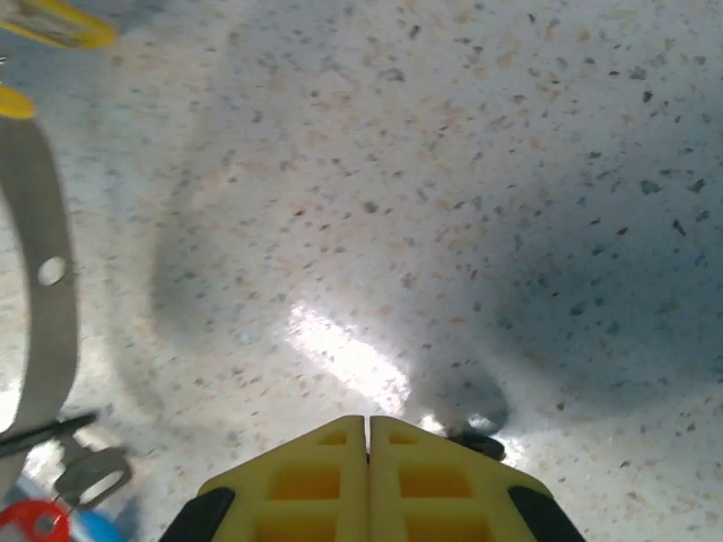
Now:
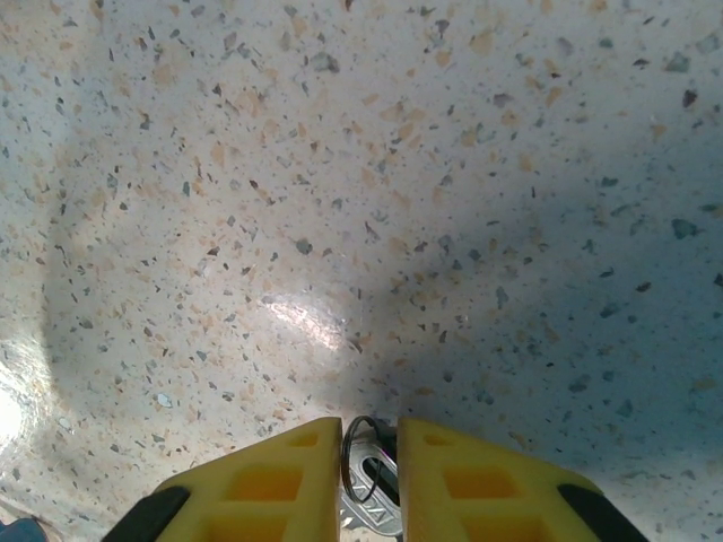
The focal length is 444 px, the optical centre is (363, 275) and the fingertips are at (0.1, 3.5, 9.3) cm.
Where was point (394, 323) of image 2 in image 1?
[437, 265]
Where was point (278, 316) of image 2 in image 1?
[347, 262]
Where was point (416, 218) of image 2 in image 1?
[456, 183]
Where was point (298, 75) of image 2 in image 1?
[375, 83]
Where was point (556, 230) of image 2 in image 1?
[558, 191]
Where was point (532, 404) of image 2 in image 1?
[542, 327]
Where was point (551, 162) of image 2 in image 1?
[554, 141]
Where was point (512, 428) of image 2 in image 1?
[527, 348]
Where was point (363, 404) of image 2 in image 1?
[409, 333]
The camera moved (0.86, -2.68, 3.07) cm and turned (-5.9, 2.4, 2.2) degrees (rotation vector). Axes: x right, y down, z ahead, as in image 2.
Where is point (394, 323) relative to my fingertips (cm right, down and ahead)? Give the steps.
Match in image 1: (437, 265)
Lens distortion: small
Corrected for the turn = (437, 265) rotated by (5.9, -2.4, -2.2) degrees = (417, 217)
Disparity in y = 217 - 323 = -106 px
Pixels from centre = 217 - 275 = -58 px
Depth = (focal length × move down - pixels from centre × move ahead) / disparity = (444 × (-2.68) - (-58) × 3.07) / (-106) = (-1189.92 - (-178.06)) / (-106) = -1011.86 / (-106) = 9.5 cm
Right of the camera = (x - centre x) × depth / focal length = (394 - 363) × 9.5 / 444 = 0.7 cm
Down from the camera = (y - centre y) × depth / focal length = (323 - 275) × 9.5 / 444 = 1.0 cm
Offset = (right, down, depth) - fingertips = (0.7, 1.0, 9.5) - (0.1, 3.5, 9.3) = (0.6, -2.5, 0.2) cm
Between the fingers? no
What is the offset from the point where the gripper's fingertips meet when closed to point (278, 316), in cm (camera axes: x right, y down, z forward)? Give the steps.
Match in image 1: (347, 262)
Lens distortion: small
Corrected for the turn = (347, 262) rotated by (5.9, -2.4, -2.2) degrees = (327, 217)
Disparity in y = 217 - 316 = -99 px
Pixels from centre = 217 - 275 = -58 px
Depth = (focal length × move down - pixels from centre × move ahead) / disparity = (444 × (-2.68) - (-58) × 3.07) / (-99) = (-1189.92 - (-178.06)) / (-99) = -1011.86 / (-99) = 10.2 cm
Right of the camera = (x - centre x) × depth / focal length = (278 - 363) × 10.2 / 444 = -2.0 cm
Down from the camera = (y - centre y) × depth / focal length = (316 - 275) × 10.2 / 444 = 0.9 cm
Offset = (right, down, depth) - fingertips = (-2.0, 0.9, 10.2) - (0.1, 3.5, 9.3) = (-2.1, -2.6, 0.9) cm
Between the fingers? no
